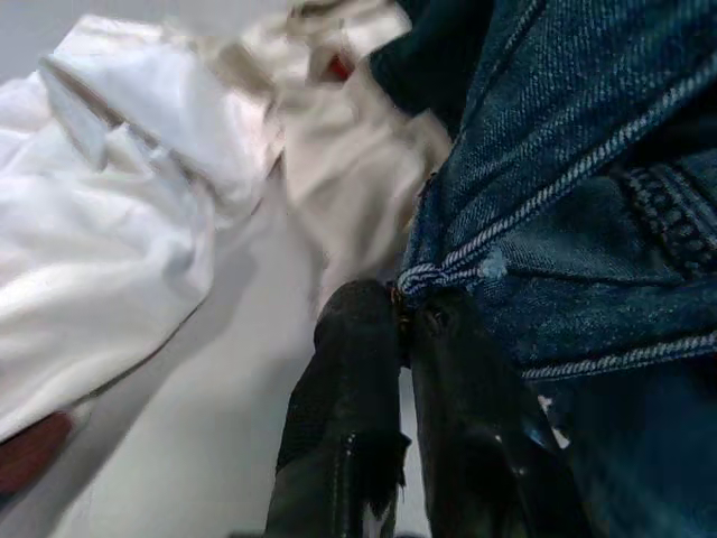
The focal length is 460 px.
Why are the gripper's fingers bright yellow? The gripper's fingers are not yellow; they are black.
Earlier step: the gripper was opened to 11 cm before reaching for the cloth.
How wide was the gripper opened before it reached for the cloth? The gripper was opened to 11 cm.
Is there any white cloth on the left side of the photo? Yes, there is.
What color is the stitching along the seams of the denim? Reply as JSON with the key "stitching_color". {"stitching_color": "white"}
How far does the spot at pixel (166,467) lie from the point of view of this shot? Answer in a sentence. The spot at pixel (166,467) sits about 6.4in away.
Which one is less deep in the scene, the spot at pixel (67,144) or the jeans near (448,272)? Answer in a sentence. The jeans near (448,272) is in front.
